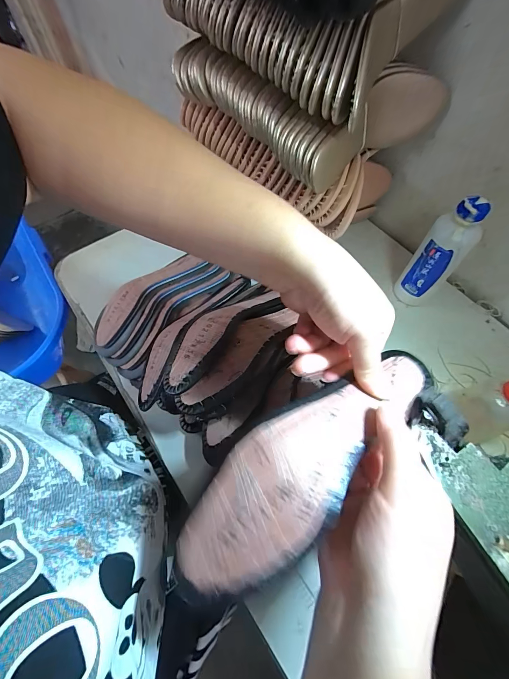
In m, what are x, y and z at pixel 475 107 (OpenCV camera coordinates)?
(0.265, -0.278, 0.373)

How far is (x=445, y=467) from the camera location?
0.22 meters

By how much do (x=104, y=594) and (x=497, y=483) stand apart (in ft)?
0.85

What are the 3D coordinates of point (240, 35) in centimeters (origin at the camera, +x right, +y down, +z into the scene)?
(-1.4, -29.6, 30.4)

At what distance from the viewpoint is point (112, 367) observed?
45.7 centimetres

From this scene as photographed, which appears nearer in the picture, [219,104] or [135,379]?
[219,104]

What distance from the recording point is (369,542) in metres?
0.17

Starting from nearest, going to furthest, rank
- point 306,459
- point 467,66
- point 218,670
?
point 306,459 → point 467,66 → point 218,670

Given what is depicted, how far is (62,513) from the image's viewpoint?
0.657ft

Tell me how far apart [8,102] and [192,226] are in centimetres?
12.5

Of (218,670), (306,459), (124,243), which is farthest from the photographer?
(218,670)

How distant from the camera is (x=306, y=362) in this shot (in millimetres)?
234

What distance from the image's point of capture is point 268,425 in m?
0.21

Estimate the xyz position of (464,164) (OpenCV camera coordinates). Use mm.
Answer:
(274, -229, 407)

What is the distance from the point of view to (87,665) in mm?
144

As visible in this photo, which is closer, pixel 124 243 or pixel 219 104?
pixel 219 104

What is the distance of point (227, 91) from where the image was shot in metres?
0.36

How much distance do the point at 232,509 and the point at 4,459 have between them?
125 millimetres

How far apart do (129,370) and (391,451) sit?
36.6cm

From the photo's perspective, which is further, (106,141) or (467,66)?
(467,66)

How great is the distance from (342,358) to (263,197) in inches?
5.31

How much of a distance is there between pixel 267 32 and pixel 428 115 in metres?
0.22

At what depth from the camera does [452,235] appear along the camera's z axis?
1.230 feet
